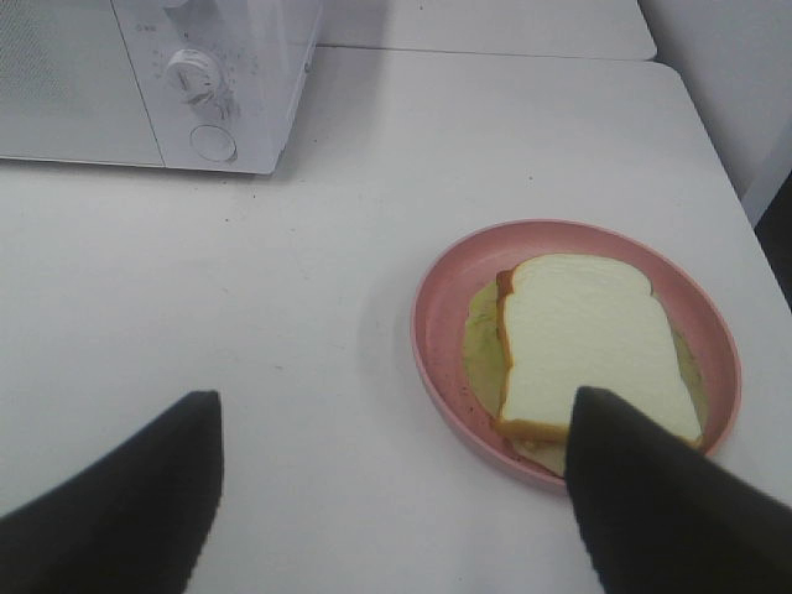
The distance separating the sandwich at pixel (582,334) from the fingertips is 283 millimeters.
The gap from the gripper tips to the round pink plate at pixel (568,228) is around 380 millimeters.
